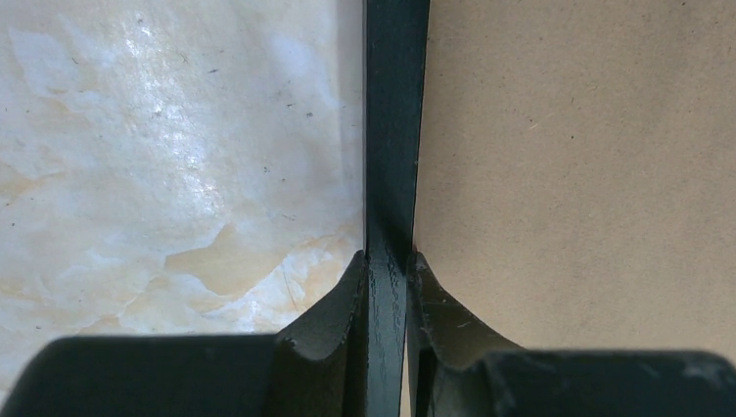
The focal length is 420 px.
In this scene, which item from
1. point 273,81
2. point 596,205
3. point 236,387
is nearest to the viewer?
point 236,387

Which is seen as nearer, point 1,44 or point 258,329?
point 1,44

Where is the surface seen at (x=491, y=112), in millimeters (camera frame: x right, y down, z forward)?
(38, -29, 127)

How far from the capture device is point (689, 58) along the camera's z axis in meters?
0.121

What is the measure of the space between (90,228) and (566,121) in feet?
0.521

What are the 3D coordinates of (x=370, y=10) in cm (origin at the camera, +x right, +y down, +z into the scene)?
(0.1, -5.0, 10.7)

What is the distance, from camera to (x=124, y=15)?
0.363 feet

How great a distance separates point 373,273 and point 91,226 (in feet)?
0.311

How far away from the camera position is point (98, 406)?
3.1 centimetres

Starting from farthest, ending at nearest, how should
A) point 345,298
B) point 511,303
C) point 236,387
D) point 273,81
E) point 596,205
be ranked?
point 511,303 → point 596,205 → point 273,81 → point 345,298 → point 236,387

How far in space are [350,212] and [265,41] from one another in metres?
0.061

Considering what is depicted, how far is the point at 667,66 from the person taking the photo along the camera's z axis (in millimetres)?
122

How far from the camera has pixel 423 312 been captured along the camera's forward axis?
0.091 meters

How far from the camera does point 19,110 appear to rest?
0.398ft

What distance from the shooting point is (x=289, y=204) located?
14.5 cm

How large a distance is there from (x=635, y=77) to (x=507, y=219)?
59 millimetres

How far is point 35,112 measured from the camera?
122 millimetres

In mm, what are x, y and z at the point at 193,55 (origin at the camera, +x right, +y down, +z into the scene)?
(-47, -42, 117)

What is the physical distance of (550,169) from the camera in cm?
13.9

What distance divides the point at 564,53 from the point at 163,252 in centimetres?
14.5

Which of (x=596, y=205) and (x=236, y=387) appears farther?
(x=596, y=205)

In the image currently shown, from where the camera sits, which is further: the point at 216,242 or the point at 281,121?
the point at 216,242

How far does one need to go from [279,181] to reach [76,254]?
7.5 cm
